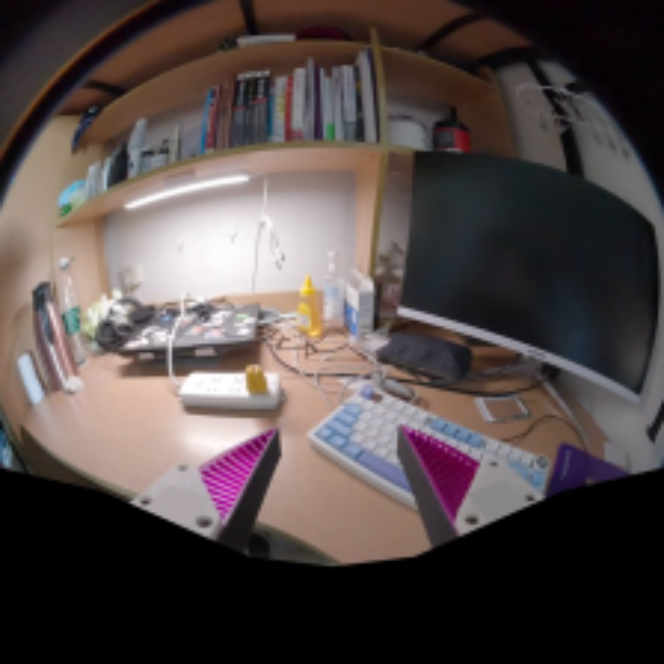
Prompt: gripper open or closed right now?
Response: open, jaws apart

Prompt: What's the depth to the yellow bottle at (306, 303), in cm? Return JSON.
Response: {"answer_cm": 62.8}

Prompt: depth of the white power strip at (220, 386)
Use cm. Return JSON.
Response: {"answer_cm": 40.6}

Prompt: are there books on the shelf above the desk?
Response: Yes, there's a row of books standing on the shelf.

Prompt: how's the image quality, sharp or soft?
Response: It's soft and low-res, so fine details are blurry.

